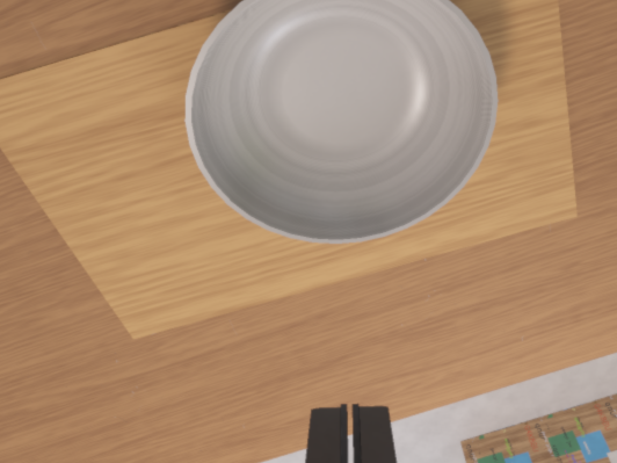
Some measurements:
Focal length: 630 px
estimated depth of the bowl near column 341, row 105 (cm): 36
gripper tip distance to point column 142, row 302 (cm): 35
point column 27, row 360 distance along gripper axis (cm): 29
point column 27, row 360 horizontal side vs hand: left
